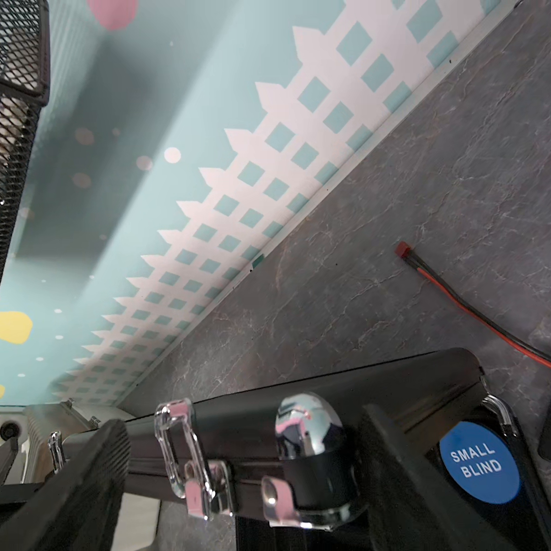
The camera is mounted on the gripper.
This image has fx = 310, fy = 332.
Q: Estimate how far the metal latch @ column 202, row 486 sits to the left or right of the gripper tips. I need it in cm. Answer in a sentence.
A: The lateral offset of the metal latch @ column 202, row 486 from the gripper fingertips is 1.3cm to the left.
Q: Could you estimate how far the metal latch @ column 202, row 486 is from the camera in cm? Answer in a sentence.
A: Measured from the camera, the metal latch @ column 202, row 486 is 11.1cm away.
